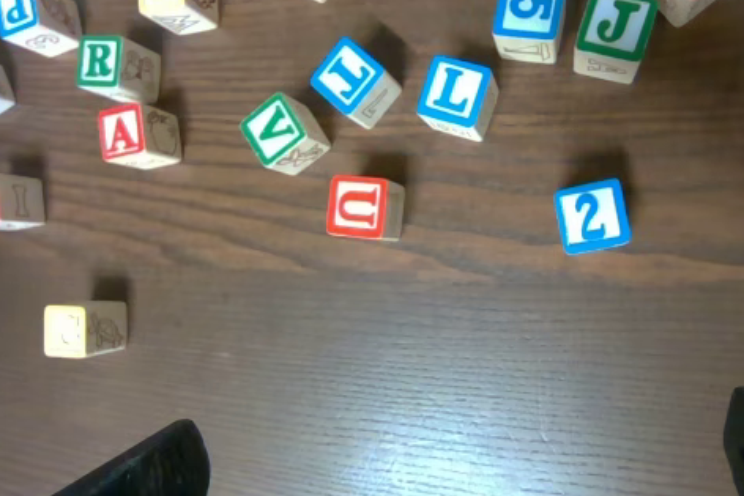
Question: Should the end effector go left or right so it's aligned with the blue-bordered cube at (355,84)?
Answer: left

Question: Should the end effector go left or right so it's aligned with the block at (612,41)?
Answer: right

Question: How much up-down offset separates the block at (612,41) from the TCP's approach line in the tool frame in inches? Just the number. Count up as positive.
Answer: +2.6

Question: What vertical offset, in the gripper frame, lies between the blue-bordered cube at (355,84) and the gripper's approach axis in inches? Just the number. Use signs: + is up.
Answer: +1.8

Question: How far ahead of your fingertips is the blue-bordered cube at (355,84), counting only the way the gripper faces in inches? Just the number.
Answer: 7.7

